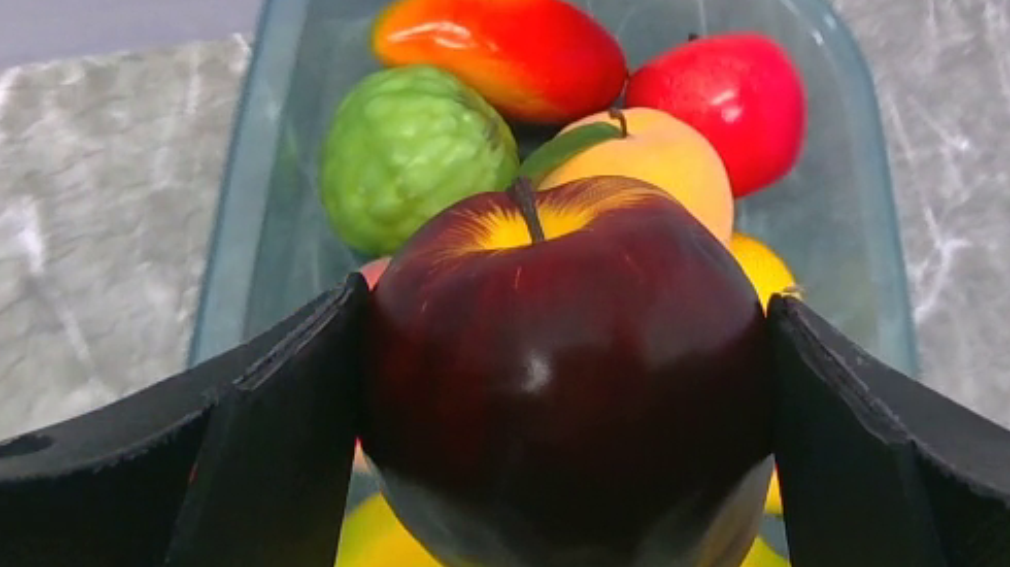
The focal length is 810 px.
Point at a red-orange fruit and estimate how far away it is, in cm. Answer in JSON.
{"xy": [495, 42], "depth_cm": 31.8}
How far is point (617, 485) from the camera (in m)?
0.108
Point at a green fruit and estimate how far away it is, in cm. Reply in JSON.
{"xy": [415, 153], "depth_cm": 26.9}
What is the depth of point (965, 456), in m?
0.077
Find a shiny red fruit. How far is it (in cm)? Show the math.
Location: (724, 104)
Edge pixels: (673, 49), (798, 153)
Size in the image = sqrt((798 - 673)**2 + (153 - 49)**2) = 163 px
True size ~ 7.0 cm
Depth = focal length * true size / size in the image = 810 * 7.0 / 163 = 34.8 cm
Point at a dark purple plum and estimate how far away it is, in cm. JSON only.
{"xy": [561, 396], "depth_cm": 10.7}
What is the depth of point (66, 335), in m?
0.292
